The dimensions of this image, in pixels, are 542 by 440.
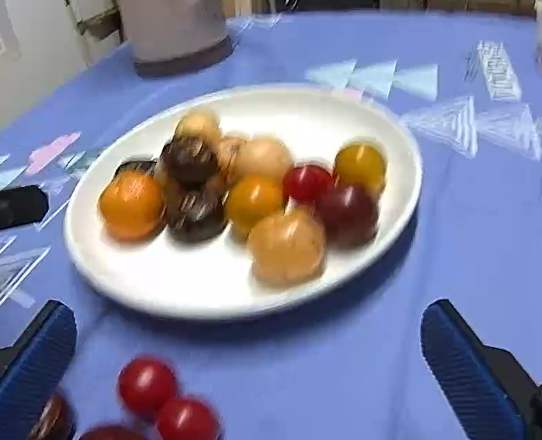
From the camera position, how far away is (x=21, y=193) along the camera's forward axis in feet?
0.563

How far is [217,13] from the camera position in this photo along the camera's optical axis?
0.566m

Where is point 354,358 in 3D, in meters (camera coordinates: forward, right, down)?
(0.212, 0.044, 0.072)

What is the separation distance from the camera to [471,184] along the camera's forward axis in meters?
0.299

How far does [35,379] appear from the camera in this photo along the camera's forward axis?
8.6 centimetres

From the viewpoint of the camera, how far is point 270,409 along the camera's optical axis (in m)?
0.196

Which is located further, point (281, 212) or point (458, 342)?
point (281, 212)

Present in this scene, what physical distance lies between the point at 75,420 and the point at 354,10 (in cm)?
149.9

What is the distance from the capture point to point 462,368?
0.090 meters

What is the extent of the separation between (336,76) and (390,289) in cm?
32.2

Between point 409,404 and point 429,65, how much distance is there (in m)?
0.419

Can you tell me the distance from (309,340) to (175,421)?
86mm

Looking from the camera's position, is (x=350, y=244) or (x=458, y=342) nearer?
(x=458, y=342)

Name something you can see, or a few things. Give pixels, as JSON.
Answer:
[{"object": "white plate", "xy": [183, 293]}]

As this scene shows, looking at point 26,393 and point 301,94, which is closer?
point 26,393

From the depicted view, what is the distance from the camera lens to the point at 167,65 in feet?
1.872

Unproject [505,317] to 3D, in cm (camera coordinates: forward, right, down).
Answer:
(21.0, 13.1, 5.6)

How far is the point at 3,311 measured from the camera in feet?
0.873
